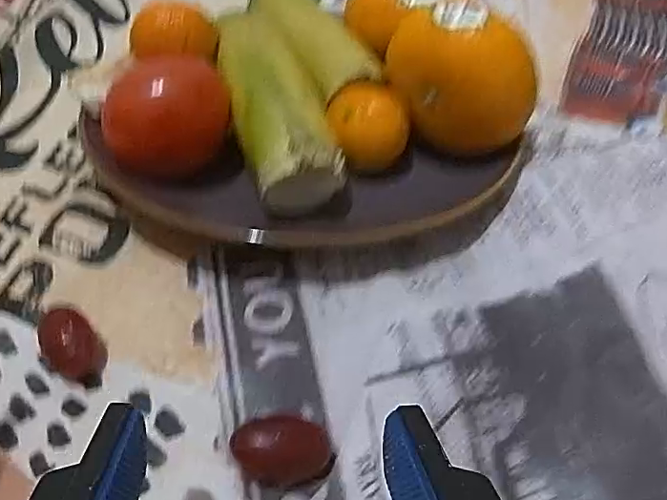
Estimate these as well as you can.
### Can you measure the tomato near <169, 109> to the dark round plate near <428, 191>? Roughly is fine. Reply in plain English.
The direct distance between the tomato near <169, 109> and the dark round plate near <428, 191> works out to 10 cm.

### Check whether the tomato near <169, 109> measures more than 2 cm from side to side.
yes

